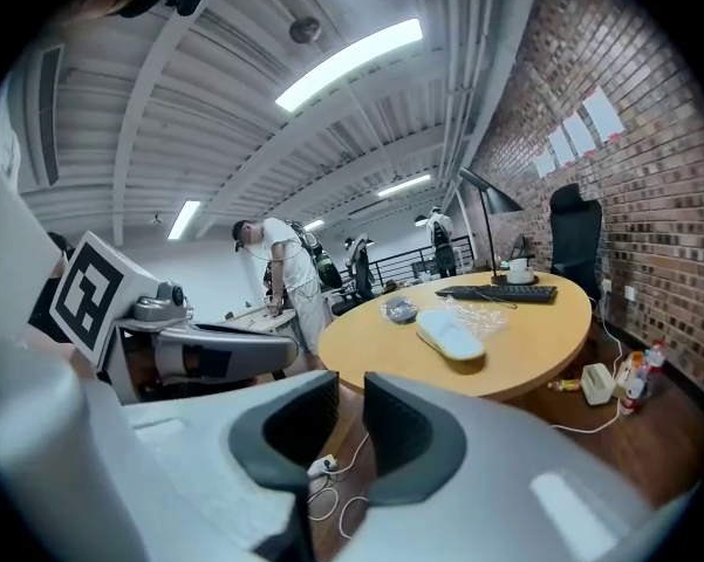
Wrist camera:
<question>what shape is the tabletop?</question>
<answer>Round</answer>
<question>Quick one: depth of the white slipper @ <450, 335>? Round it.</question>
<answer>0.4 metres</answer>
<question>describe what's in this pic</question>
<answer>A fisheye view past dark gripper jaws shows a yellow table with a slipper, keyboard, lamp and clear plastic on it, in a room with a brick wall and people in the background.</answer>
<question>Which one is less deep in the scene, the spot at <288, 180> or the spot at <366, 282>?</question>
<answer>the spot at <366, 282></answer>
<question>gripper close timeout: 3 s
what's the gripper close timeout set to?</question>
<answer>The gripper close timeout is 3 s.</answer>
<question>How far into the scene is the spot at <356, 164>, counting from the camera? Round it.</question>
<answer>3.1 metres</answer>
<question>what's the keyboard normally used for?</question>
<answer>Typing on a computer</answer>
